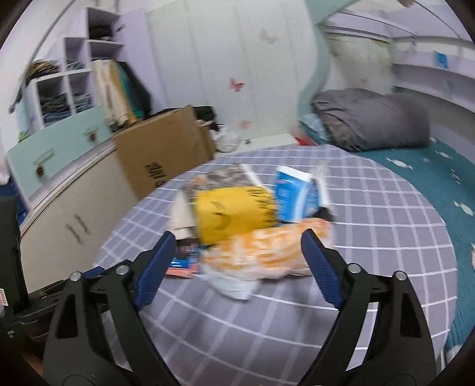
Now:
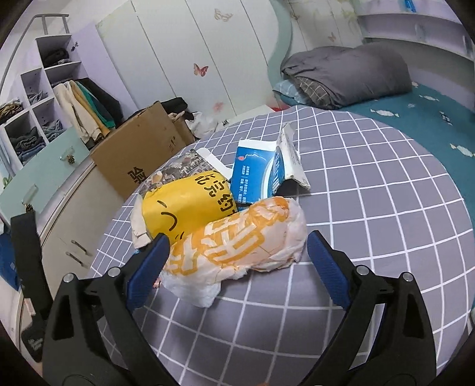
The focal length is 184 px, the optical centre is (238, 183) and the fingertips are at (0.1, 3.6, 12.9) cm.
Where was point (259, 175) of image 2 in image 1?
[295, 199]
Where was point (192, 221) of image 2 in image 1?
[239, 225]
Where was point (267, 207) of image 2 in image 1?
[313, 224]
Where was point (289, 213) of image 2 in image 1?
[328, 232]
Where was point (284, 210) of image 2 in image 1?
[325, 229]
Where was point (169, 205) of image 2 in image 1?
[225, 207]
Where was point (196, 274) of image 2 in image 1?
[242, 270]
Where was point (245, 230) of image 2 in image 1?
[293, 239]
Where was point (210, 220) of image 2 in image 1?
[255, 227]
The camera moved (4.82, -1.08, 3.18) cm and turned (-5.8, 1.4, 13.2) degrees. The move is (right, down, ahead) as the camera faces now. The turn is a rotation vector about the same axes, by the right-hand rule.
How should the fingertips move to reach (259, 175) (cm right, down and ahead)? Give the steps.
Same point in image 1: (295, 199)
Lens distortion: small
With the camera's turn undone = (295, 199) rotated by (5.8, -1.4, -13.2) degrees = (290, 168)
Parallax in x = 290 - 259 = 31 px
Pixels from centre = 290 - 238 = 52 px
Depth = (focal length * move right - pixels from centre * move ahead) / parallax = (184 * 4.82 - 52 * 3.18) / 31 = (886.88 - 165.36) / 31 = 721.52 / 31 = 23.3 cm
Right of the camera = (x - centre x) * depth / focal length = (259 - 238) * 23.3 / 184 = 2.7 cm
Down from the camera = (y - centre y) * depth / focal length = (175 - 183) * 23.3 / 184 = -1.0 cm
From the fingertips = (right, down, depth) - fingertips = (2.7, -1.0, 23.3) - (0.1, 3.6, 12.9) = (2.6, -4.6, 10.4) cm
Between the fingers? no
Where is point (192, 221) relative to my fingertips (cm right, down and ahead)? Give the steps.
Same point in image 1: (239, 225)
Lens distortion: small
With the camera's turn undone = (239, 225) rotated by (5.8, -1.4, -13.2) degrees = (242, 205)
Parallax in x = 242 - 192 = 50 px
Pixels from centre = 242 - 238 = 4 px
Depth = (focal length * move right - pixels from centre * move ahead) / parallax = (184 * 4.82 - 4 * 3.18) / 50 = (886.88 - 12.72) / 50 = 874.16 / 50 = 17.5 cm
Right of the camera ~ -4.6 cm
Down from the camera ~ 3.8 cm
From the fingertips = (right, down, depth) - fingertips = (-4.6, 3.8, 17.5) - (0.1, 3.6, 12.9) = (-4.7, 0.2, 4.6) cm
Between the fingers? no
